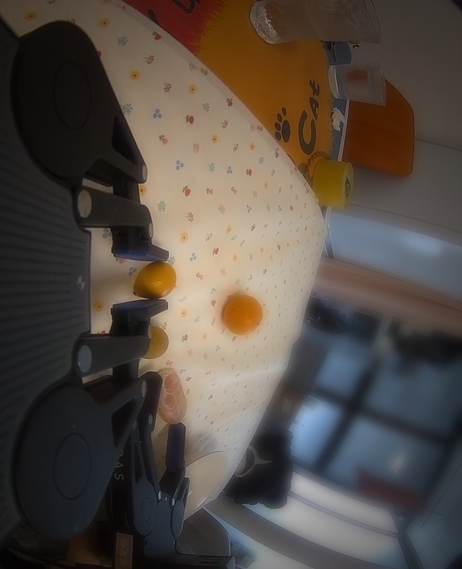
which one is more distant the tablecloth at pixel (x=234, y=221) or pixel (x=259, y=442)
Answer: I'd go with pixel (x=259, y=442).
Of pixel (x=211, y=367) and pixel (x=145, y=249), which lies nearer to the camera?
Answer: Pixel (x=145, y=249) is in front.
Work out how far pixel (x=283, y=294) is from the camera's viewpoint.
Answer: The depth is 39.4 centimetres.
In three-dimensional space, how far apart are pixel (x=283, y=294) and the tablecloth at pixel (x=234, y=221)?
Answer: Looks like 20.0 centimetres.
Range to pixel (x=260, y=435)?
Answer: 110.2 centimetres or so.
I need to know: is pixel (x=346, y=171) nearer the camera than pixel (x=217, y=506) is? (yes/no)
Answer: yes
